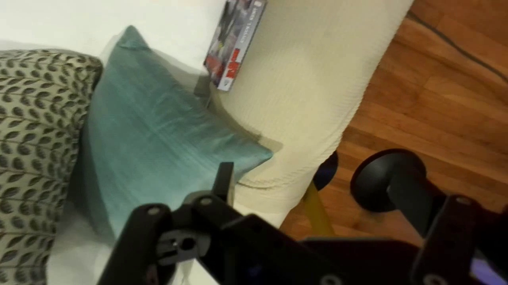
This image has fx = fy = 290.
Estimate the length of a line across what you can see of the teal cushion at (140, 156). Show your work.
Real size ≈ 30.9 cm
Opposite edges: (86, 217), (196, 95)
Size in the image = sqrt((196 - 86)^2 + (217 - 95)^2) = 164 px
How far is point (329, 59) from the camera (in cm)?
45.2
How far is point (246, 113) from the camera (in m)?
0.514
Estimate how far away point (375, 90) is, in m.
1.153
